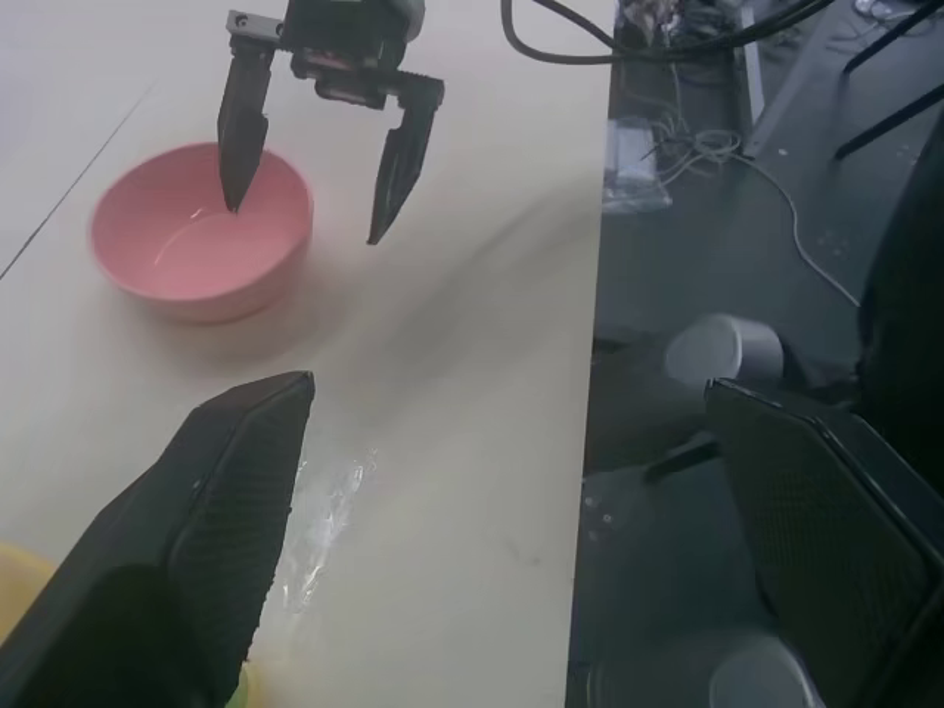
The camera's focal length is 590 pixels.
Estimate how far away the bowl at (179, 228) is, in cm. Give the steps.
Actual span ≈ 12.4 cm
Edges: (93, 215), (306, 248)
Span in the image = √((306 − 93)² + (248 − 215)²) = 216 px
Depth = focal length × actual span / span in the image = 590 × 12.4 / 216 = 33.9 cm
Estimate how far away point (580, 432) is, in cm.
33.3
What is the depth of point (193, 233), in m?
0.375
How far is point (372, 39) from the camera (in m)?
0.249
